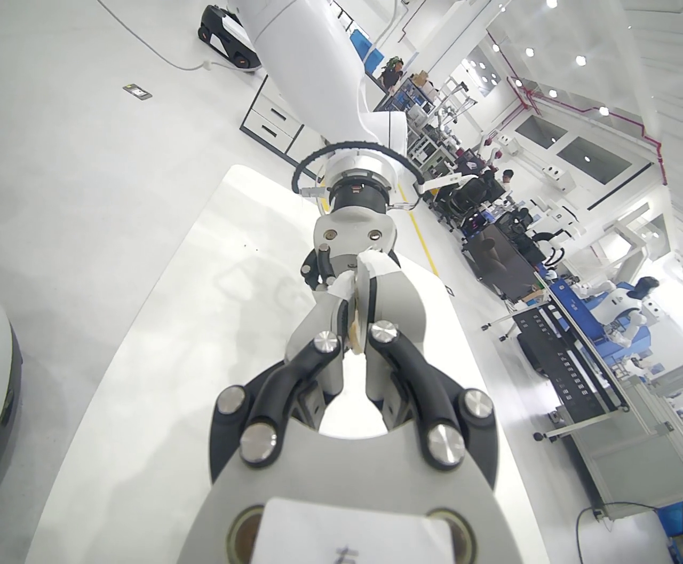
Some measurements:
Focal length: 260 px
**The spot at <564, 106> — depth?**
Estimated at 5.45 m.

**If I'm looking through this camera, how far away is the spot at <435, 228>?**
4.39 m from the camera.

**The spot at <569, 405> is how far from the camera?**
Around 2.12 m.

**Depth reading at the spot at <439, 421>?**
The camera is 0.06 m from the spot at <439, 421>.

